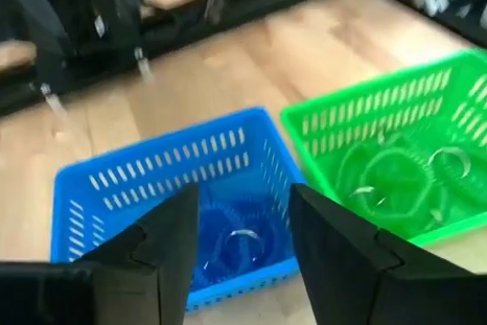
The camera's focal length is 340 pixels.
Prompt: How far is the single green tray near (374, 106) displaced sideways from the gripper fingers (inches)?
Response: From here, 4.3 inches to the right.

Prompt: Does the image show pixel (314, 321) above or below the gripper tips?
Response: Pixel (314, 321) appears below the gripper tips in the image.

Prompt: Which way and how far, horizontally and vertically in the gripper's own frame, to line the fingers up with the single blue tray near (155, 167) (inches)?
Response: Move 2.0 inches to the left and 1.9 inches down.

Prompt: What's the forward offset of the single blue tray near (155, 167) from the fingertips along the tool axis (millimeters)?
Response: Estimated 129 millimeters.

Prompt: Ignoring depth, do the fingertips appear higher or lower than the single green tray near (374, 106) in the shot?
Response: In the shot, the fingertips appear lower than the single green tray near (374, 106).

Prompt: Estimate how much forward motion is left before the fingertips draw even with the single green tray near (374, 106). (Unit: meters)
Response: The single green tray near (374, 106): 0.145 meters.

